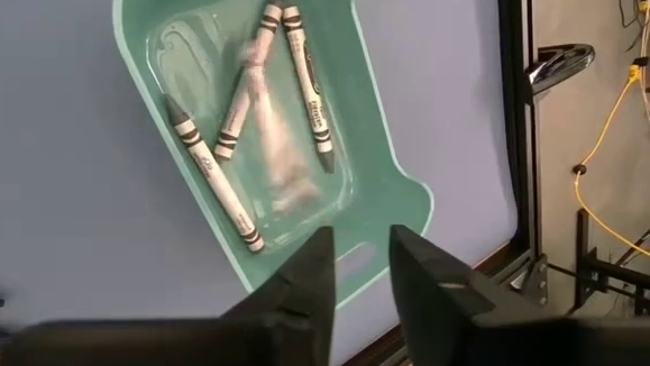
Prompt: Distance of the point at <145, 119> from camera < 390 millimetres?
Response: yes

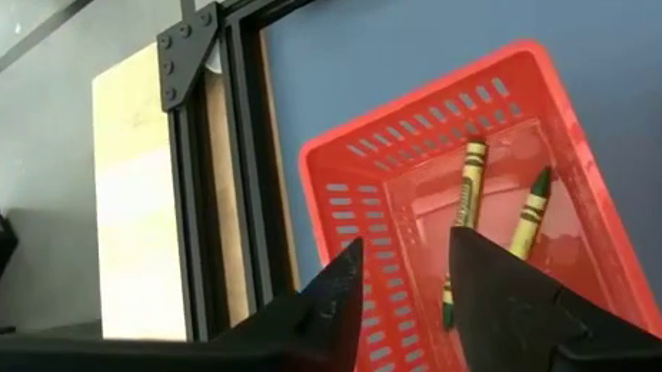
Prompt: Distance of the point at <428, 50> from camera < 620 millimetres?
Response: yes

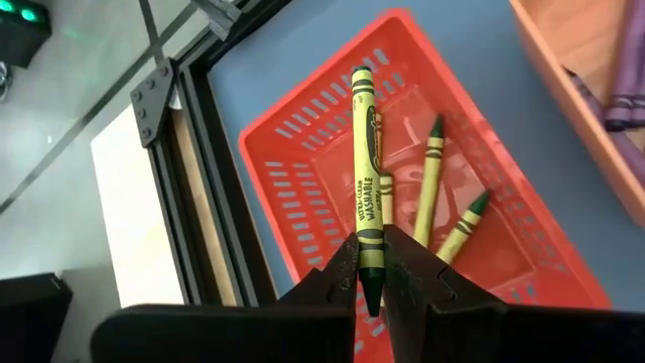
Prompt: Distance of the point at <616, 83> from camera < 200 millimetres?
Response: yes

